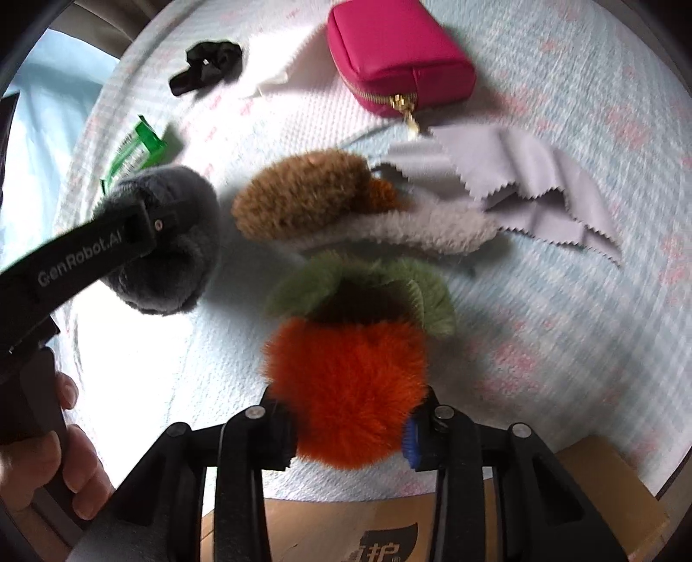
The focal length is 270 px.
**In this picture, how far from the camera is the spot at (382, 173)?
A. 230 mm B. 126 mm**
B

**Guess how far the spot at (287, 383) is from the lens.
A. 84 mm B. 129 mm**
A

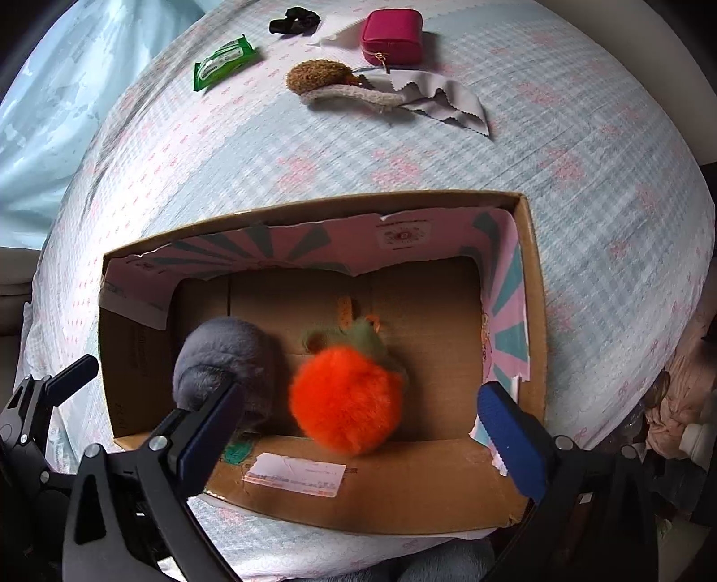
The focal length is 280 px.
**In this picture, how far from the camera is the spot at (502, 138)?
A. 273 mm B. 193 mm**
B

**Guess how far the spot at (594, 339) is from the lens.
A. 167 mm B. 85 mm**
A

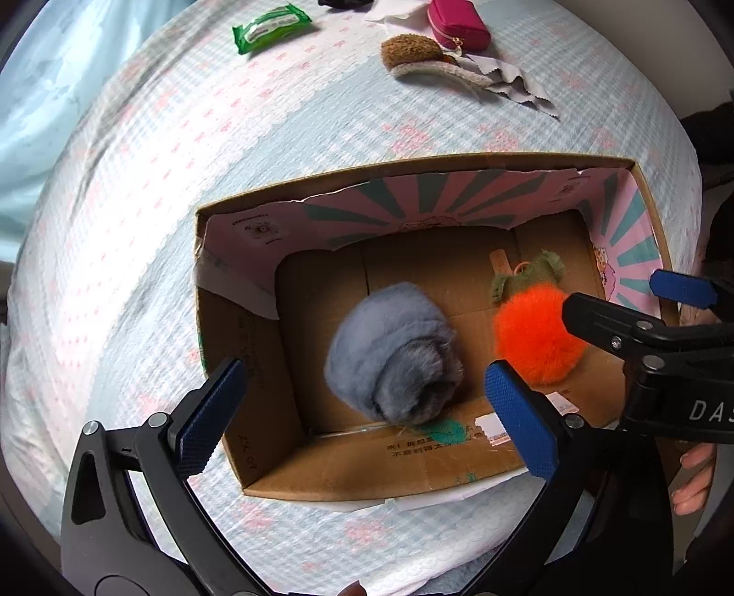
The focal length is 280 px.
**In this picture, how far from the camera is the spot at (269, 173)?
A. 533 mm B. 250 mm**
B

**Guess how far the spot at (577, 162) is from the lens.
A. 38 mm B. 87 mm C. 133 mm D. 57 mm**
C

